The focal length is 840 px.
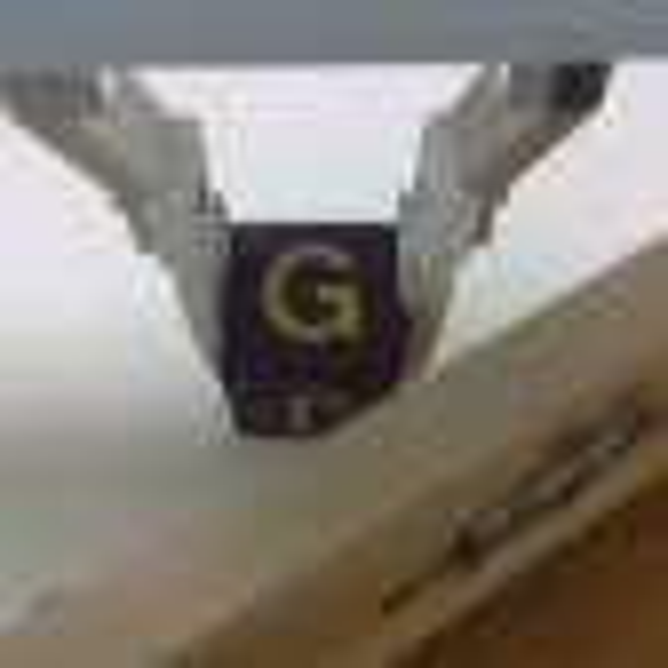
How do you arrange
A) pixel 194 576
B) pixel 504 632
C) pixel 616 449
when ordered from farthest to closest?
pixel 504 632 → pixel 616 449 → pixel 194 576

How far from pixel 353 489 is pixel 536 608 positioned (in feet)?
0.679

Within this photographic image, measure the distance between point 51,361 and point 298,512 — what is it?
11.0 cm

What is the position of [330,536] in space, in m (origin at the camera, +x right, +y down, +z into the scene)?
(-0.002, 0.029, 0.122)

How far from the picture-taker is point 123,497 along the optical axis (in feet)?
0.638

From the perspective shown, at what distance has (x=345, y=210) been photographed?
0.231 meters

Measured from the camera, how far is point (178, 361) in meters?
0.210

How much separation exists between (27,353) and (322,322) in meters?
0.084

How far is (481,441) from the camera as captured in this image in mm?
130

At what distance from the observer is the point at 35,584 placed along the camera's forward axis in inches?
7.32

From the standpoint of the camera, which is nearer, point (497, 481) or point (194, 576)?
point (194, 576)

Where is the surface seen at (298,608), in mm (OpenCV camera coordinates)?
(-7, 46, 140)

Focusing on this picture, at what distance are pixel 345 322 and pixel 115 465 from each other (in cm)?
6.9

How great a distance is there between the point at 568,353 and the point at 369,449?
0.037 metres

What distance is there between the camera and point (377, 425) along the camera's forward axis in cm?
12.9

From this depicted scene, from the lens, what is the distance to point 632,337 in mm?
138

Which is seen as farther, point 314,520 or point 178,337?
point 178,337

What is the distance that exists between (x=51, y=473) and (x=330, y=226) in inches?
3.46

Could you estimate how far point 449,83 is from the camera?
0.251 m

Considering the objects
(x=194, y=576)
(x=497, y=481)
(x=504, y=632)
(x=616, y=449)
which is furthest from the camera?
(x=504, y=632)

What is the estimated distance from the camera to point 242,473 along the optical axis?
198mm

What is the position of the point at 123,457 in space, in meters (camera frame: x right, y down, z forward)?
(-0.052, 0.029, 0.199)

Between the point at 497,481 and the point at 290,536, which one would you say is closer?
the point at 290,536
